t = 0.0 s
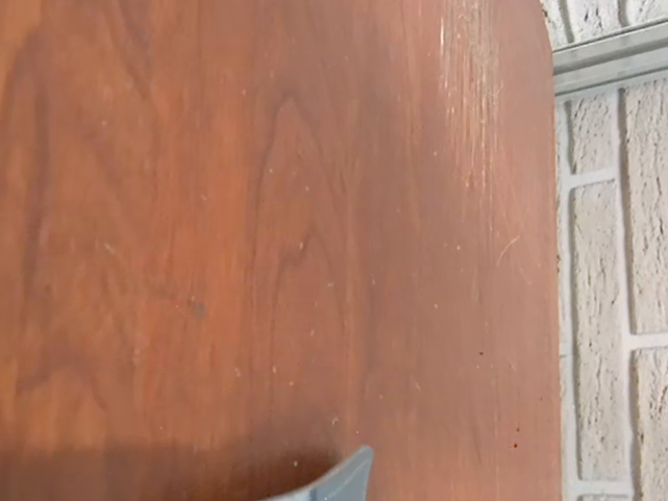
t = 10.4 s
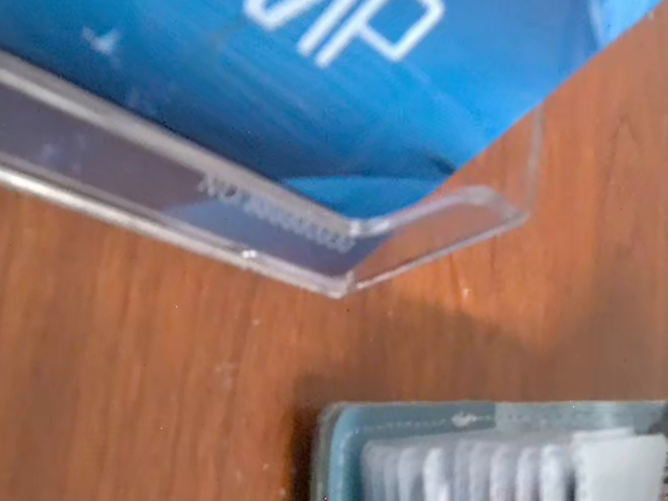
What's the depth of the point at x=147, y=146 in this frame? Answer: about 73 mm
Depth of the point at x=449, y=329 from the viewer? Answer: about 139 mm
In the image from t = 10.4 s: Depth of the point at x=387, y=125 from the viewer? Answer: about 87 mm
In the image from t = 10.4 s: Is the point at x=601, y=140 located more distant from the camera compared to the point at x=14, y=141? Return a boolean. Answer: true
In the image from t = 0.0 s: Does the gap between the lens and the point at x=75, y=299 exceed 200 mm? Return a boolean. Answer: false
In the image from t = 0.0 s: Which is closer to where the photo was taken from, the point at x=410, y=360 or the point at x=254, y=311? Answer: the point at x=254, y=311
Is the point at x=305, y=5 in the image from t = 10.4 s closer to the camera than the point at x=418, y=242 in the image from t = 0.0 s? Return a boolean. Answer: true
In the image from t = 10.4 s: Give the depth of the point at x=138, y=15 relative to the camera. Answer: about 67 mm
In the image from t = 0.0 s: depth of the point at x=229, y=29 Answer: about 162 mm
